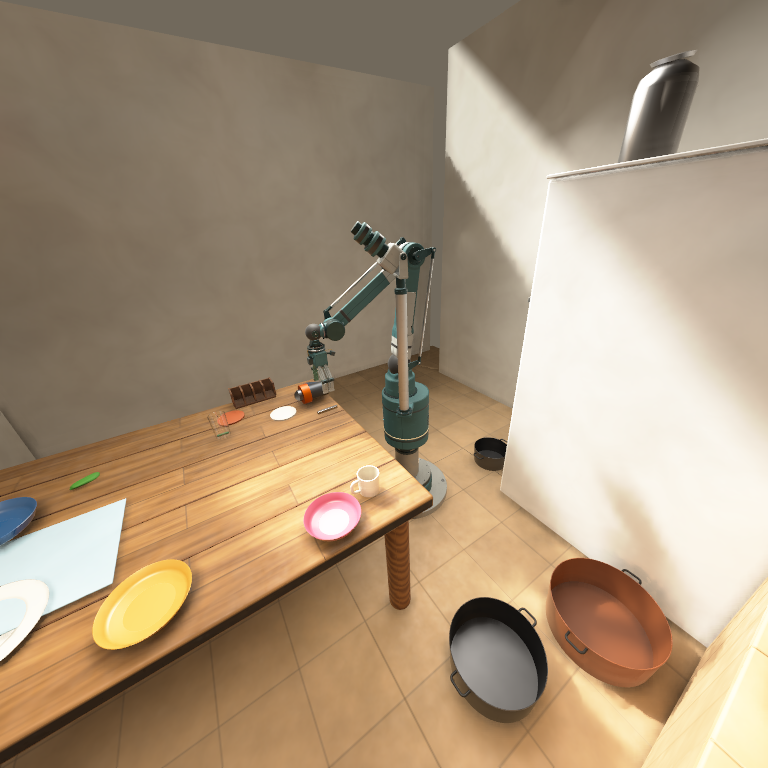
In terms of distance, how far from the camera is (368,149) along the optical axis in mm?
3189

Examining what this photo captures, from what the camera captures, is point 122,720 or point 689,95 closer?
point 689,95

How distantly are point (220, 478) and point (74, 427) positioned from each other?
2.454 metres

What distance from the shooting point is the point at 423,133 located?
3435mm

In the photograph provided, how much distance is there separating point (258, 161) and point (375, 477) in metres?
2.985

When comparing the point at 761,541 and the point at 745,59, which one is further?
the point at 745,59

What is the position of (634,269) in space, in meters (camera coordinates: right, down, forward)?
(0.951, -0.435, 1.174)

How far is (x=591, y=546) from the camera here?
65.93 inches

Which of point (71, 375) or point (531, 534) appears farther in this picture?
point (71, 375)

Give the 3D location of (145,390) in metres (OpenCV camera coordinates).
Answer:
(-2.241, 0.061, 2.906)

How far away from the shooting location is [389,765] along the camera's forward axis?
1.101m

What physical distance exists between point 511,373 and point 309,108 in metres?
3.068

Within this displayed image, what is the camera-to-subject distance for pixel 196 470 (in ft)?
4.538

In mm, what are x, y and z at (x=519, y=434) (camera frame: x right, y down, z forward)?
(822, 306, 1877)

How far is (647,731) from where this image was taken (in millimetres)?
1140

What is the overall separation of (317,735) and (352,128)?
427.7 cm

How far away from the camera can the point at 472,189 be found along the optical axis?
109.87 inches

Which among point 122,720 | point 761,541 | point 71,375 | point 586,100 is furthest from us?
point 71,375

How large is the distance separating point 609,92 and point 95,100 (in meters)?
3.343

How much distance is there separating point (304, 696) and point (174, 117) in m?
3.725

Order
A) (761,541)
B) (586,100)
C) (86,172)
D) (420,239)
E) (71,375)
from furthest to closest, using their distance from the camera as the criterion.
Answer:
1. (420,239)
2. (71,375)
3. (86,172)
4. (586,100)
5. (761,541)

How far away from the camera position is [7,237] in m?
2.144

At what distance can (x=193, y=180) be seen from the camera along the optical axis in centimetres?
255.3
